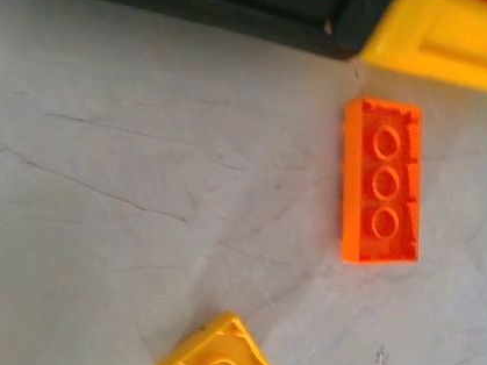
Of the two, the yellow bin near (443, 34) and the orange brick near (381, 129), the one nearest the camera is the yellow bin.
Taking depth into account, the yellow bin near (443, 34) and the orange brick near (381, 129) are 4.0 centimeters apart.
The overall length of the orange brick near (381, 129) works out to 6.3 centimeters.
